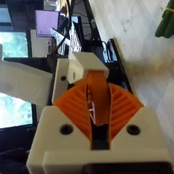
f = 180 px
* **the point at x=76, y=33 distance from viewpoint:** 70.0 centimetres
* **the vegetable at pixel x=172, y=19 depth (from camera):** 24.8 centimetres
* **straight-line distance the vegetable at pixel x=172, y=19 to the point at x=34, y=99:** 24.4 centimetres
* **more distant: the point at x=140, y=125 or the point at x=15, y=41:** The point at x=15, y=41
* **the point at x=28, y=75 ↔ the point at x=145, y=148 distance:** 22.4 centimetres
